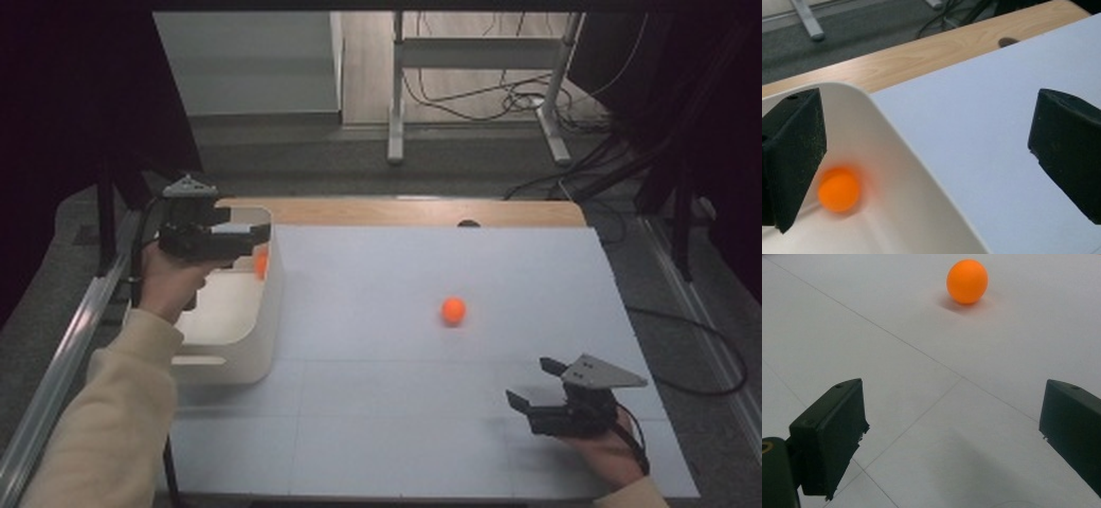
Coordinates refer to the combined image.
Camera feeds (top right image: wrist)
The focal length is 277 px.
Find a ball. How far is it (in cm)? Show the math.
Pixel: (838, 190)
Edge pixels: (838, 168), (838, 212)
Span in pixels = 212 - 168 = 44 px
Physical span ~ 4.3 cm
Distance from the camera = focal length * physical span / span in pixels = 277 * 4.3 / 44 = 27.1 cm
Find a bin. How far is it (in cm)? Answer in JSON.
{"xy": [908, 168], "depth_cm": 17.9}
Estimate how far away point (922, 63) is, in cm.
47.2
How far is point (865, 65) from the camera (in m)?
0.46
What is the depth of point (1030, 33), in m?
0.56
